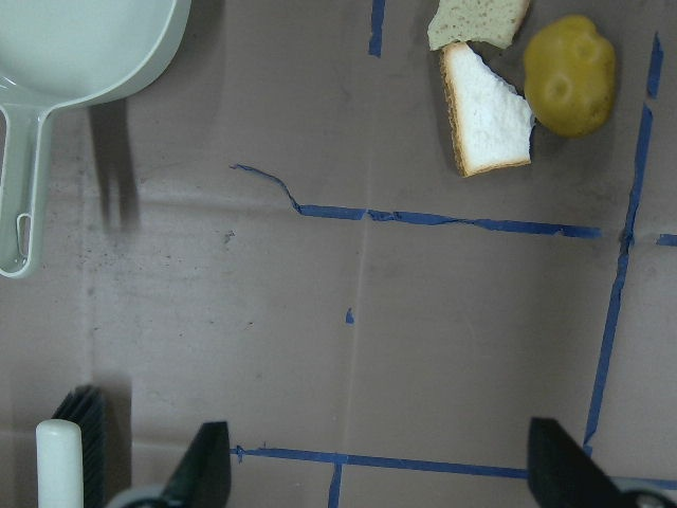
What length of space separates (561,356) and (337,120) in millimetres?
298

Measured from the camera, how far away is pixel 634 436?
0.470m

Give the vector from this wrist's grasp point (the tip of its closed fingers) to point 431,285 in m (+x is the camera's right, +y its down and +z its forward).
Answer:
(0.071, -0.029, 0.289)

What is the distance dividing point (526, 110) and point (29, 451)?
1.866 ft

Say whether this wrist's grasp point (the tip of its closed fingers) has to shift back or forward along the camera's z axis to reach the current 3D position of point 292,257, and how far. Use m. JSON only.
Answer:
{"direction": "forward", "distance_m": 0.288}

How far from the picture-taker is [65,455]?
1.391 feet

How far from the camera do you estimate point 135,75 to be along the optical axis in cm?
37.3

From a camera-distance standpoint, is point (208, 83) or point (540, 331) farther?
point (540, 331)

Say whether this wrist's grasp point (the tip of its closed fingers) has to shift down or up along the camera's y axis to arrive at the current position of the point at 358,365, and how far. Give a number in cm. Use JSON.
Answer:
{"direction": "down", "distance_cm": 4.8}

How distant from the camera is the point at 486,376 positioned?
1.518ft

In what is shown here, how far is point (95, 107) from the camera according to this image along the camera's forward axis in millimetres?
431

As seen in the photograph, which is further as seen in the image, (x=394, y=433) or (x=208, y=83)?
(x=394, y=433)

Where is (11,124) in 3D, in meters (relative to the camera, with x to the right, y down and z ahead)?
(-0.246, -0.097, 0.365)

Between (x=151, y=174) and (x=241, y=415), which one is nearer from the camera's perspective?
(x=151, y=174)

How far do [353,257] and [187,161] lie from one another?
0.560 feet

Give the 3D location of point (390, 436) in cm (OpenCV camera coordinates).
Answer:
(4.8, 17.6, 47.5)

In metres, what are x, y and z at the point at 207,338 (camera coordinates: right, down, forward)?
(-0.125, 0.079, 0.463)

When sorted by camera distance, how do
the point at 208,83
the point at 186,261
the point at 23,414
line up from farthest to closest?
the point at 23,414 → the point at 186,261 → the point at 208,83

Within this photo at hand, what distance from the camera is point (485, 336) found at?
45.6cm

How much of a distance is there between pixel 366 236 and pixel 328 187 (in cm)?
5.5

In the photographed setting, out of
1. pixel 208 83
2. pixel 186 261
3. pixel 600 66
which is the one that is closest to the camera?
pixel 600 66

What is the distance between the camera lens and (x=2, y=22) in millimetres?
418

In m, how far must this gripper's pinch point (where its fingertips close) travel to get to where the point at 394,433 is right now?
0.337

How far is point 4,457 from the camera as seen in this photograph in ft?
1.610

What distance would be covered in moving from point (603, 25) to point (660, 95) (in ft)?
0.254

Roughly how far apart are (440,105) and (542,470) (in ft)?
1.131

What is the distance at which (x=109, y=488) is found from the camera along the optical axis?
1.616ft
